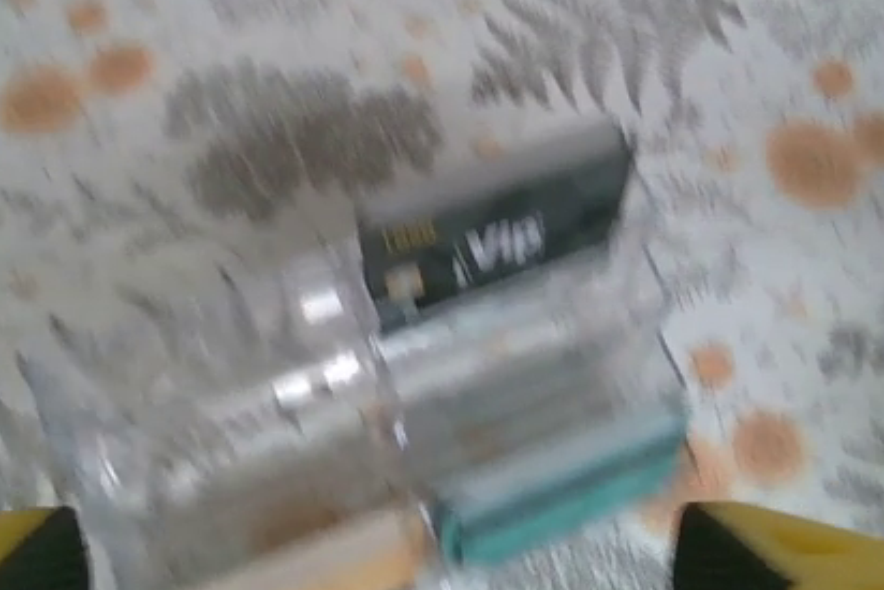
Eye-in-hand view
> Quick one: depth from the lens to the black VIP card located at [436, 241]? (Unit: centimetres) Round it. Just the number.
25
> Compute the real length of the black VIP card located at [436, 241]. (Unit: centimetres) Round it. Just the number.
9
